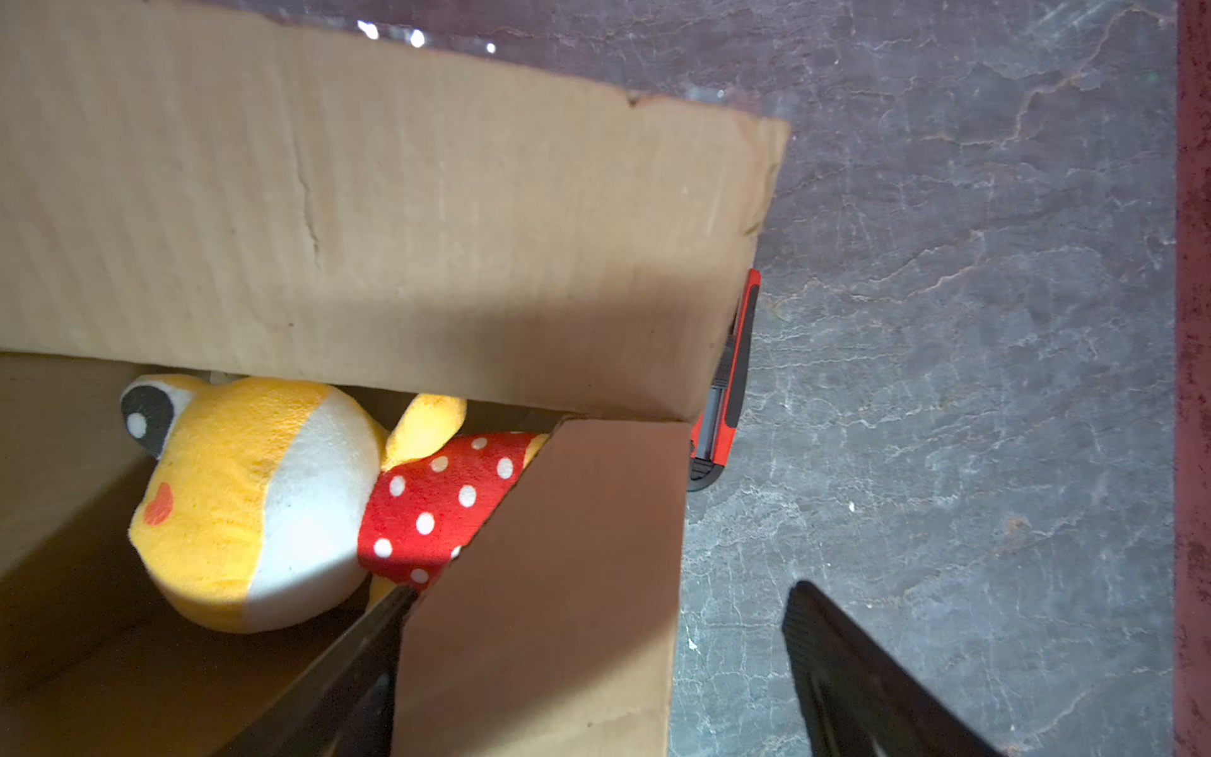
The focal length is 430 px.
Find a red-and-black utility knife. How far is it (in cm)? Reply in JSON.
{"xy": [713, 434], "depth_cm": 26.9}
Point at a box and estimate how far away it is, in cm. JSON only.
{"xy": [284, 200], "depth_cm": 8.2}
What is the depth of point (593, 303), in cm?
9.5
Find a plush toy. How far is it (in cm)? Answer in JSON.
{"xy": [287, 500], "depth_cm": 16.2}
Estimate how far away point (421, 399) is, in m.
0.192
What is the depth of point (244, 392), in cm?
17.0
